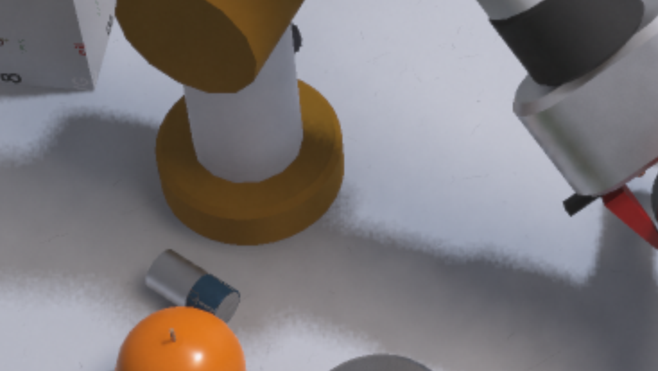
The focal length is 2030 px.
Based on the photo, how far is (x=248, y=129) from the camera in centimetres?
115.7

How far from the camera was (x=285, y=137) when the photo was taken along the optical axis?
3.877 feet

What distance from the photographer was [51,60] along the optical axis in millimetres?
1270

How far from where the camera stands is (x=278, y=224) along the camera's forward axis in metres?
1.20

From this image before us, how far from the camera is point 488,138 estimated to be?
125.0cm

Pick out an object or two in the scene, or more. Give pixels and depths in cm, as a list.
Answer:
- battery (190,285): 116.8 cm

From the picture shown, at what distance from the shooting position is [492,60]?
128.7cm

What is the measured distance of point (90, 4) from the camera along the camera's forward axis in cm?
126.0
